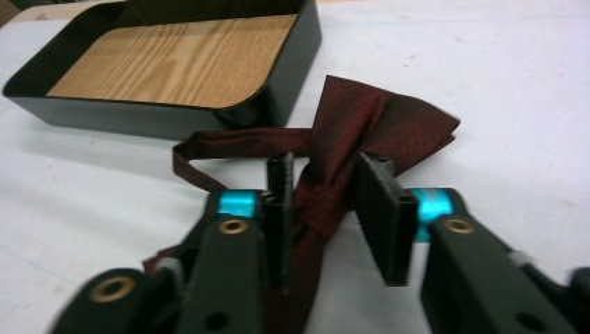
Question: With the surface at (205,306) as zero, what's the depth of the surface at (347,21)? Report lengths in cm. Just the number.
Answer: 14.0

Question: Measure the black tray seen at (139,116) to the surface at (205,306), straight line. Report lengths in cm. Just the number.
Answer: 13.4

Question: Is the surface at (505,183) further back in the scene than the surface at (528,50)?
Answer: no

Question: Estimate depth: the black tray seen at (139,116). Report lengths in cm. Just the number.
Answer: 15.1

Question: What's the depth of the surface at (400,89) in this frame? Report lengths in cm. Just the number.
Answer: 14.4

